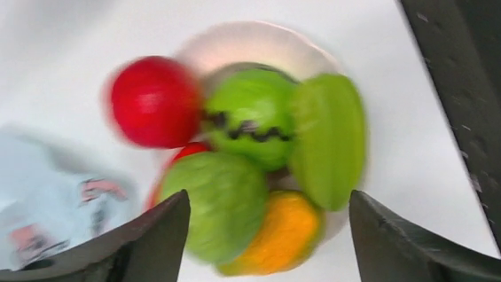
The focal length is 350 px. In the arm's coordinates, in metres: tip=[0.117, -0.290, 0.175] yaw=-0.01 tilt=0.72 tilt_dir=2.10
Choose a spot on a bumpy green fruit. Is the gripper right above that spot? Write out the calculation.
Bumpy green fruit: at (225, 186)
Where the gripper would land: (320, 154)
Offset right in the image: about -0.046 m
Offset up in the image: about -0.014 m
Image right, in the arm's axes = (cos(yaw), sin(yaw)) = (cos(-0.01), sin(-0.01)) = (1.000, -0.010)
Image up, in the arm's axes = (-sin(yaw), cos(yaw)) = (0.010, 1.000)
Move = offset right * image right + offset up * image up = -0.046 * (1.000, -0.010) + (-0.014) * (0.010, 1.000) = (-0.046, -0.014) m
New position = tip + move = (0.117, -0.290) + (-0.046, -0.014) = (0.071, -0.304) m
Distance to move = sqrt((-0.046)^2 + (-0.014)^2) = 0.048 m
Lined up (within 0.02 m)? 0.048 >= 0.02, so no
